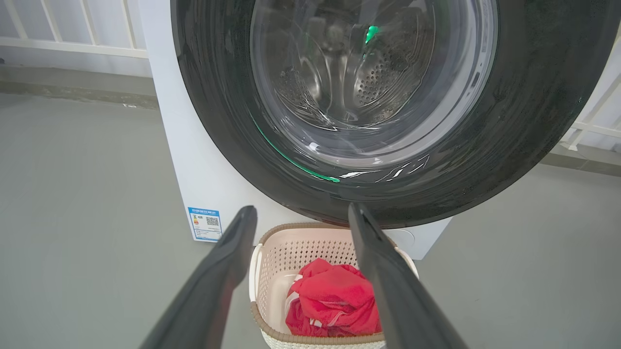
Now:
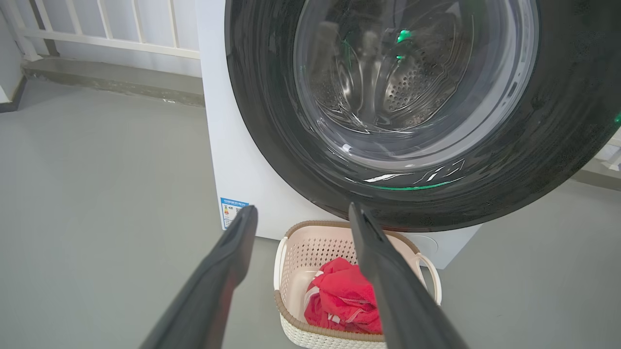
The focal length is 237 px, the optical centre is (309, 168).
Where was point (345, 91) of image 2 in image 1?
[313, 87]
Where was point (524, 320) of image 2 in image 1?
[499, 301]
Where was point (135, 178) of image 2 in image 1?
[95, 192]
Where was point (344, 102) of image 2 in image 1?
[310, 99]
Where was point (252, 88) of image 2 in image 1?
[209, 89]
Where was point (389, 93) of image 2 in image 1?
[358, 88]
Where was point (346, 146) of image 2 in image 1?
[313, 145]
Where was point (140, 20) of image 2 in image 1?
[91, 20]
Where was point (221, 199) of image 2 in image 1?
[189, 209]
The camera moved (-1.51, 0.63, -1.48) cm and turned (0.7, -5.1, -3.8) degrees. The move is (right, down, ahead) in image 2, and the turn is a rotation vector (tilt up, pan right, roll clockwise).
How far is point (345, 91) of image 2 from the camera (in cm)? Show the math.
In image 1: (313, 87)
Lens distortion: small
Without the rotation = (313, 87) rotated by (-0.7, 5.1, 3.8) degrees = (339, 91)
Parallax in x = 339 − 345 = -6 px, too small to triangulate
Depth by eye ≈ 36.9 cm
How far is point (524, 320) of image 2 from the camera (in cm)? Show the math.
In image 1: (499, 301)
Lens distortion: too large to triangulate
Depth by eye ≈ 48.1 cm
